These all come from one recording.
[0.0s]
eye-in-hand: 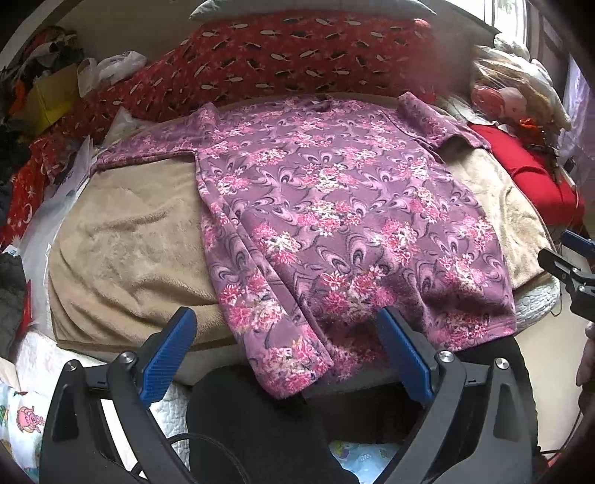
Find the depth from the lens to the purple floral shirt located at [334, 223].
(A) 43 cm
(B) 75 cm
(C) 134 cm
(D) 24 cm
D
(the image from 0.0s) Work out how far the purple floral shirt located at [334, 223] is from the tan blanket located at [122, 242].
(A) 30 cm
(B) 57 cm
A
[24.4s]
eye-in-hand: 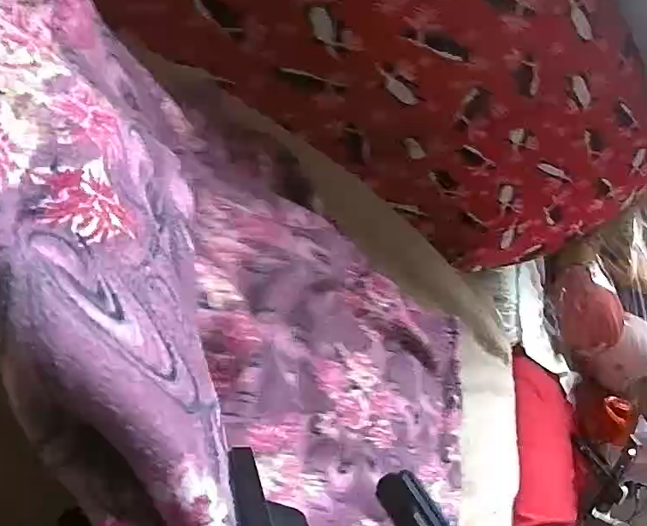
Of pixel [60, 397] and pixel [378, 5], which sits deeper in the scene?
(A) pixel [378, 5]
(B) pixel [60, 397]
A
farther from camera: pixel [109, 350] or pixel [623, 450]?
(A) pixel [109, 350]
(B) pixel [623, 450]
B
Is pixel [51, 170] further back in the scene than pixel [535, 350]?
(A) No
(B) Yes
A
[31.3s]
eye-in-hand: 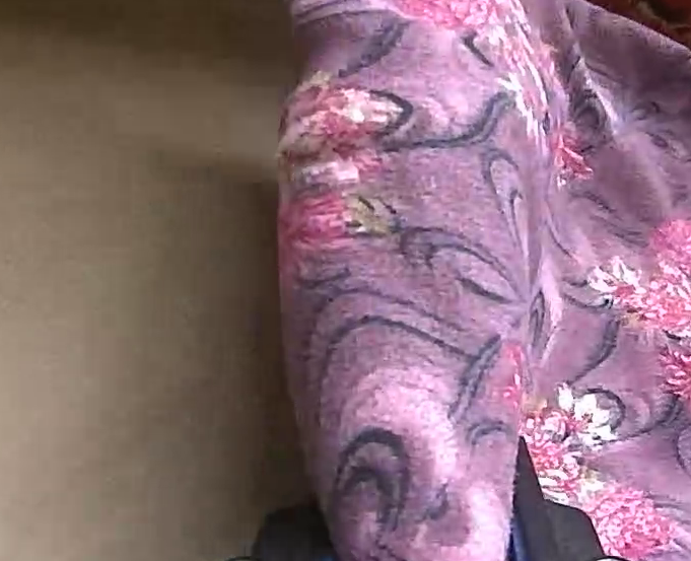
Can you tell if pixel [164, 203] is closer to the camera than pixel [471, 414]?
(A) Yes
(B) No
B
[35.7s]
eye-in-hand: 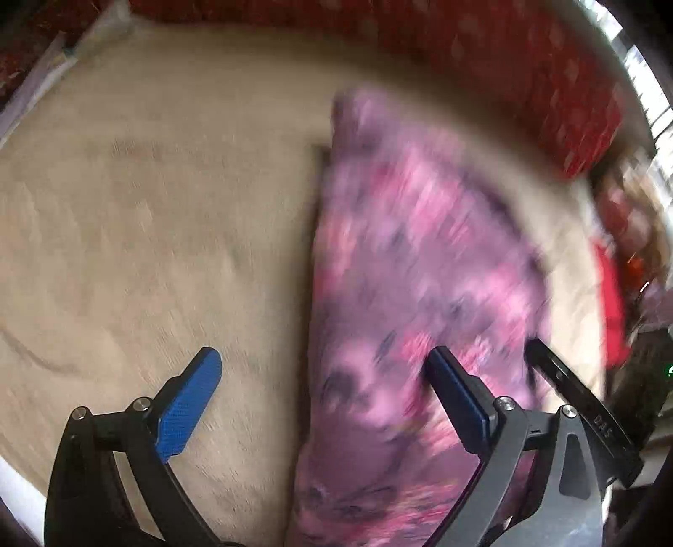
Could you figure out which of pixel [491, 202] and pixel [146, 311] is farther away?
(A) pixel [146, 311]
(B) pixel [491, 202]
B
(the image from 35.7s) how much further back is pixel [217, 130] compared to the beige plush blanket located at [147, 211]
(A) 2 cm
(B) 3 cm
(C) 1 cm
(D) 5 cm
B
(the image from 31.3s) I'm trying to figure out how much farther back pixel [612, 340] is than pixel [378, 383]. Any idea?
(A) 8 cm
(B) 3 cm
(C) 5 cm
C
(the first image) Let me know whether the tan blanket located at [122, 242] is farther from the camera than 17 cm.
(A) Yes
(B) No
A
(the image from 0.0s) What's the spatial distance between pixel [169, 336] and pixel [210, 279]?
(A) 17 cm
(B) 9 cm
A
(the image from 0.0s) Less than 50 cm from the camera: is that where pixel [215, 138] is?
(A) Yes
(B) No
A
